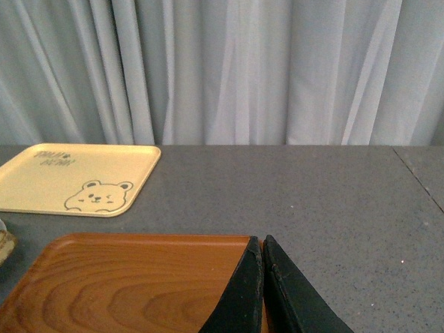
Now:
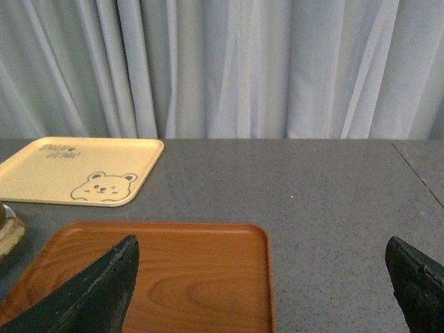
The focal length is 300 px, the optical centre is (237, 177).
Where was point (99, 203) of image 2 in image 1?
[93, 213]
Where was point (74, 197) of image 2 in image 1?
[68, 207]
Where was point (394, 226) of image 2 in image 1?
[397, 237]
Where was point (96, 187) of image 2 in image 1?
[91, 196]
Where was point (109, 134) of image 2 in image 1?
[106, 140]
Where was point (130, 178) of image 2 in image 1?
[126, 186]
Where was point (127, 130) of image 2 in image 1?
[123, 136]
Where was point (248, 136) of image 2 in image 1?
[247, 143]
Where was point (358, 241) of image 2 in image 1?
[360, 254]
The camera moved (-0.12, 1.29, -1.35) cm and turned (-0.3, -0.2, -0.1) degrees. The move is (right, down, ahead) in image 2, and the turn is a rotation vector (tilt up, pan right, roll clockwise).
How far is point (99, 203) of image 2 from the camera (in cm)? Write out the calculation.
In image 1: (93, 213)
Lens distortion: small
Without the rotation = (93, 213) rotated by (0.3, 0.2, 0.1) degrees = (94, 211)
Disparity in y = 211 − 203 = 8 px, too small to triangulate
Estimated depth ≈ 48.8 cm
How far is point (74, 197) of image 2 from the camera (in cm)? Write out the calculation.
In image 1: (68, 207)
Lens distortion: small
Without the rotation = (68, 207) rotated by (0.3, 0.2, 0.1) degrees = (69, 205)
Disparity in y = 205 − 197 = 8 px, too small to triangulate
Estimated depth ≈ 51.5 cm
